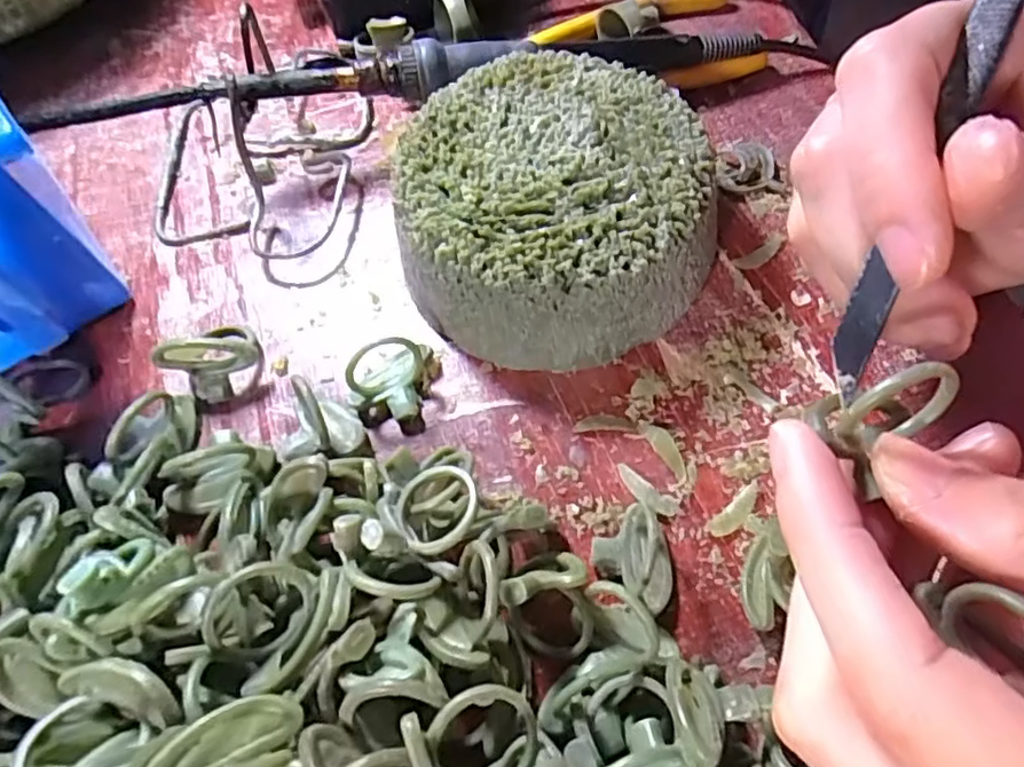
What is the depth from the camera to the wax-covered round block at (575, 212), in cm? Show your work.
Edges: (393, 212), (717, 212)
Real size across the view ~ 10.9 cm
Size in the image = 717 - 393 = 324 px
Focal length ~ 670 px
Distance from the camera = focal length * real size / size in the image = 670 * 10.9 / 324 = 22.5 cm
